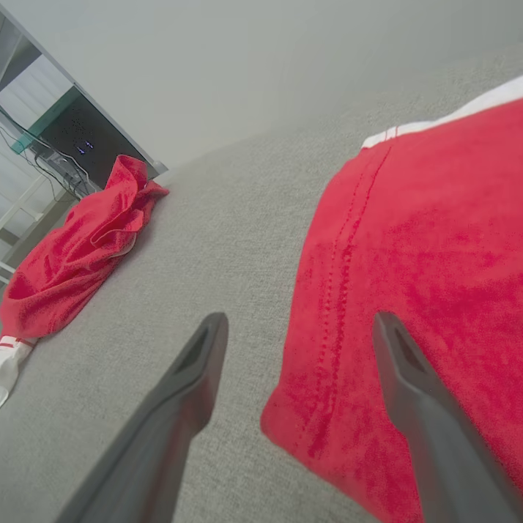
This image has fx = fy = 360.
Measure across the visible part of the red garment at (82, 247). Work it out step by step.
True size ≈ 21.4 cm
Edge pixels: (11, 335), (145, 171)
Apparent size = √((145 - 11)² + (335 - 171)²) = 212 px
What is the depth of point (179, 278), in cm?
25.5
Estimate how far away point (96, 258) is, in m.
0.316
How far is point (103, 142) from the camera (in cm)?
193.6
